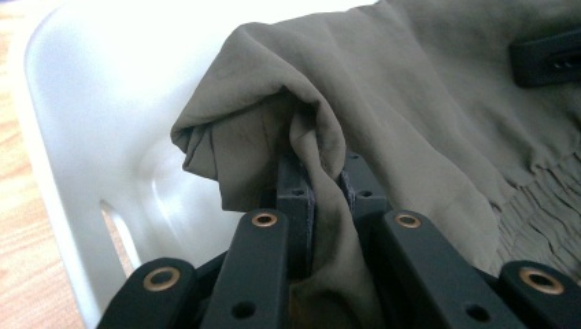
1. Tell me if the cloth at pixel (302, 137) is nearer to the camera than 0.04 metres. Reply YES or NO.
NO.
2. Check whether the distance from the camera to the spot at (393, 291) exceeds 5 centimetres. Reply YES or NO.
YES.
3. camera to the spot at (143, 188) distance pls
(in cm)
15.5 centimetres.
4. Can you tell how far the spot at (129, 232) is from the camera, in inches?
5.4 inches.
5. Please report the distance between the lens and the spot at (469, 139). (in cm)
17.0 centimetres.
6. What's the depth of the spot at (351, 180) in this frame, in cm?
8.5 centimetres.
